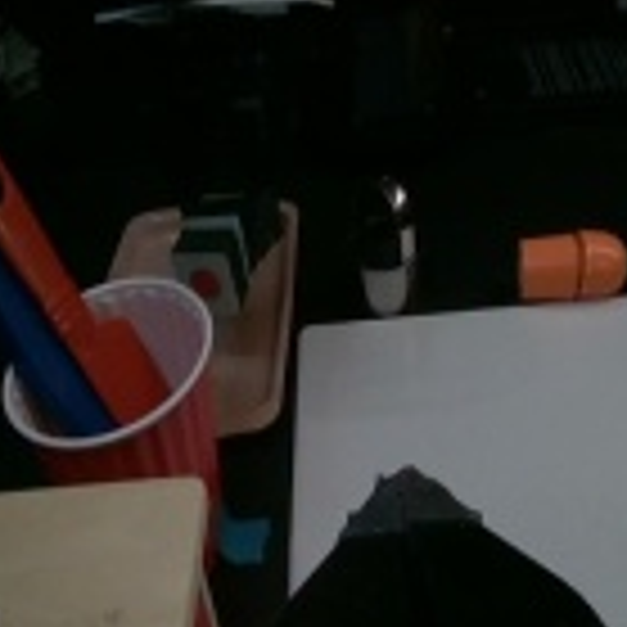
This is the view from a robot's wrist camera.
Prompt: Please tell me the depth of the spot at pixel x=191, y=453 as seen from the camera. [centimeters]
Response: 33.9 cm

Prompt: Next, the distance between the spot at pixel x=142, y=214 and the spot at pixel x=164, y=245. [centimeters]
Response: 4.9 cm

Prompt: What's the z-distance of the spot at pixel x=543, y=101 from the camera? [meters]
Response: 0.663 m

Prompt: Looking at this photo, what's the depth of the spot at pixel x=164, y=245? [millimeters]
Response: 630 mm

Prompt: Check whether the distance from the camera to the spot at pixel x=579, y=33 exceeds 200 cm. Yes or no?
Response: no

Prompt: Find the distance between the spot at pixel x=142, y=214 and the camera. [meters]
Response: 0.664 m

